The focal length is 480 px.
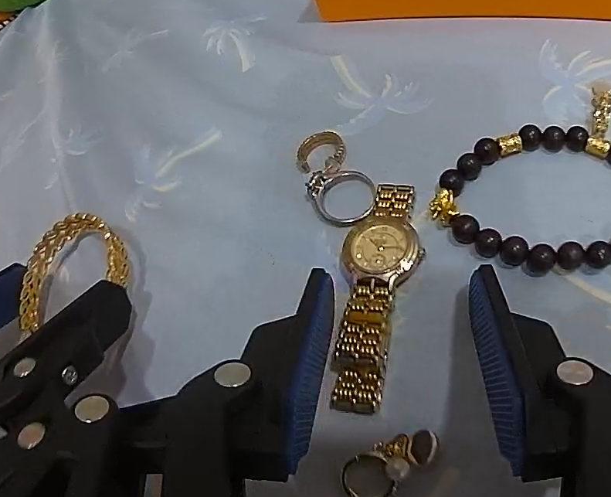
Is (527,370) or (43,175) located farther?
(43,175)

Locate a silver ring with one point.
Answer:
[343, 195]

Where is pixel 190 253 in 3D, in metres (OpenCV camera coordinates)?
(-0.042, 0.003, 0.170)

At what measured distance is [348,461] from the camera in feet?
0.382

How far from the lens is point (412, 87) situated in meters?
0.174

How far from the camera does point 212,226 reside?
17.3cm

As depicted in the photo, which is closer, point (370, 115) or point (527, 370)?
point (527, 370)

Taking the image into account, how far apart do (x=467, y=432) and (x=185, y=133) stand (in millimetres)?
166

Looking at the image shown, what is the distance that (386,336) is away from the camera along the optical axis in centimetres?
12.7

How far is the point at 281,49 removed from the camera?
0.216m

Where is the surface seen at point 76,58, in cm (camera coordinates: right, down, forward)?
(-17.3, -12.7, 30.1)

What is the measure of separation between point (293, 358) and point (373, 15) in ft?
0.568

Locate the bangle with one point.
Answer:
(77,237)

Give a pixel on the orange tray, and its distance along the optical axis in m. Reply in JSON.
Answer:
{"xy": [529, 5], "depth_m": 0.166}

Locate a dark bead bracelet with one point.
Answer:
[552, 199]

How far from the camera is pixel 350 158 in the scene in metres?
0.166

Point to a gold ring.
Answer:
[387, 465]

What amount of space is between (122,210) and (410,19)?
0.155 meters

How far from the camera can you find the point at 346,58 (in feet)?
0.643

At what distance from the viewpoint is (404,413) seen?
0.387ft

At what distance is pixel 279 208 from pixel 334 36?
96mm

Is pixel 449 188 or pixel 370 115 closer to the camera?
pixel 449 188

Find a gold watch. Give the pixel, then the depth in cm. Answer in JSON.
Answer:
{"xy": [378, 256], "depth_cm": 13.7}
